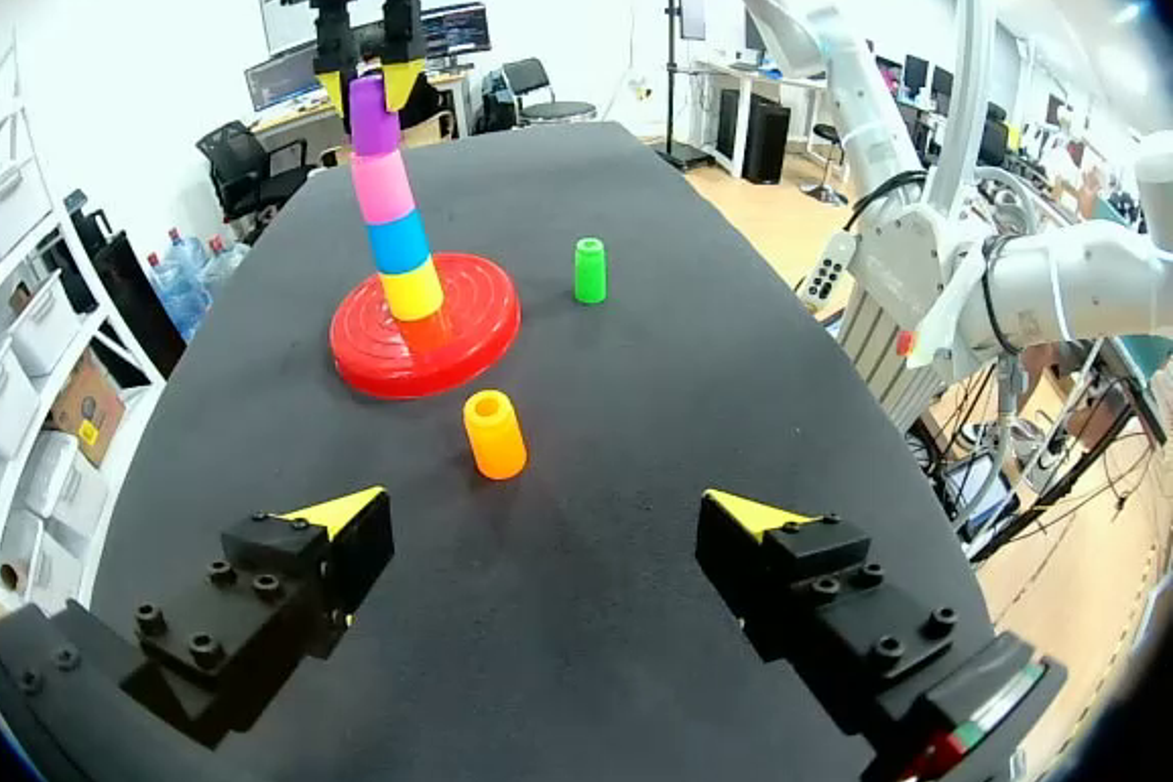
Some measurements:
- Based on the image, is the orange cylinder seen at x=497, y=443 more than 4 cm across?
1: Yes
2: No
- 2
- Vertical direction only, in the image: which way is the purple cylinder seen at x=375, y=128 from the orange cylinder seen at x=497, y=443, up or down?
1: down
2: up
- 2
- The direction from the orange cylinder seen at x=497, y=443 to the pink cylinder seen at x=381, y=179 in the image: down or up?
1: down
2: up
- 2
